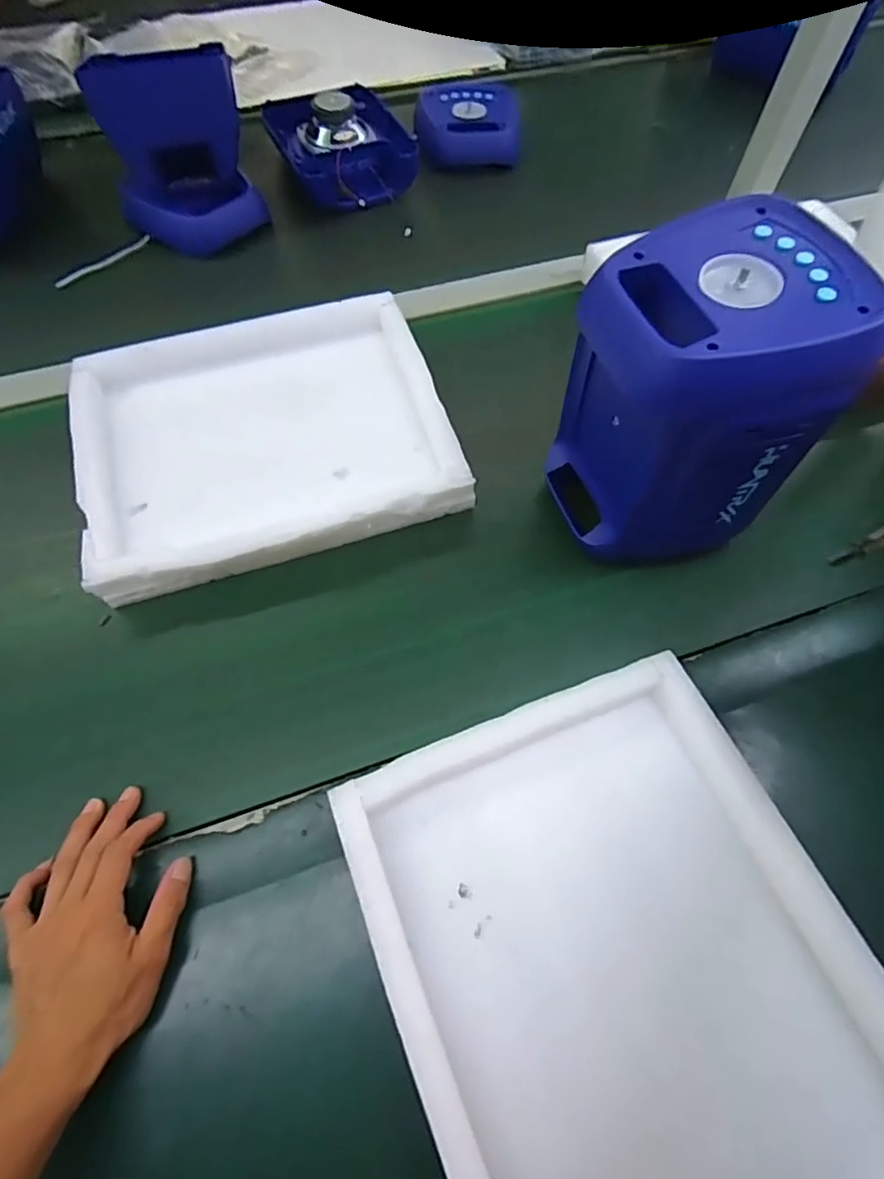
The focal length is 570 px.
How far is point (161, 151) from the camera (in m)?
0.677
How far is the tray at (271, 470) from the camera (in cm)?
59.1
